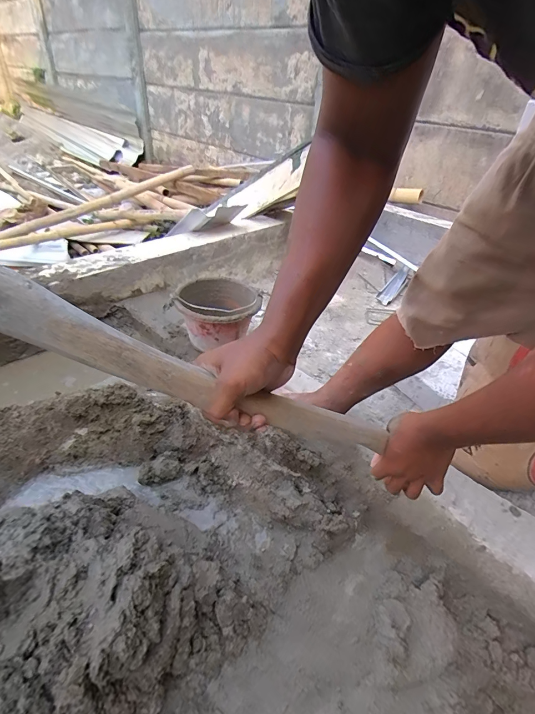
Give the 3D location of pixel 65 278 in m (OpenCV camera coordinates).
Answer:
(-0.622, -0.242, 1.080)

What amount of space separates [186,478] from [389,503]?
1.434ft

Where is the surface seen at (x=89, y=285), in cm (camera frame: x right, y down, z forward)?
(-56.9, -22.8, 111.9)

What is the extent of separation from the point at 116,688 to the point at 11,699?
0.12 m

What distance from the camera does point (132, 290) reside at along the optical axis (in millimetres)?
1232

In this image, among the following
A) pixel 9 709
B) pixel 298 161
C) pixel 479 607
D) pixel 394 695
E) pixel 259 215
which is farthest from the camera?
pixel 259 215

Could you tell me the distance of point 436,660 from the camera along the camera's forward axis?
1.926ft

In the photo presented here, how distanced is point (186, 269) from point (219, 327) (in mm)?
556

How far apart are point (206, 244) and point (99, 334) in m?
1.25

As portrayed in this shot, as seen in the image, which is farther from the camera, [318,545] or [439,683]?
[318,545]

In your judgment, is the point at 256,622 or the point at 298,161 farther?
the point at 298,161

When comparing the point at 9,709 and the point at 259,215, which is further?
the point at 259,215

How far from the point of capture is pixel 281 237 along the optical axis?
174.5 cm

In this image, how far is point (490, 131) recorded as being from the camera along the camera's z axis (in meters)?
1.92

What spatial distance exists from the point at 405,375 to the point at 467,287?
0.23 metres

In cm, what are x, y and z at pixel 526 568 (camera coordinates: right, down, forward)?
(46.8, 38.2, 63.1)

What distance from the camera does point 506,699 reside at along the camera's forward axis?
540 millimetres

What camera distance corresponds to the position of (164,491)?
0.77m

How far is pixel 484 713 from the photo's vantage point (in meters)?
0.53

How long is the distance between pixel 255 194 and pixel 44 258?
1.46 m

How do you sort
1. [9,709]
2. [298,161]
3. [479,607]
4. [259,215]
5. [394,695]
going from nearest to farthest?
[9,709], [394,695], [479,607], [298,161], [259,215]

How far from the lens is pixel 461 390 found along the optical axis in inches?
33.27

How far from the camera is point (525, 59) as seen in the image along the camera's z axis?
0.20 meters
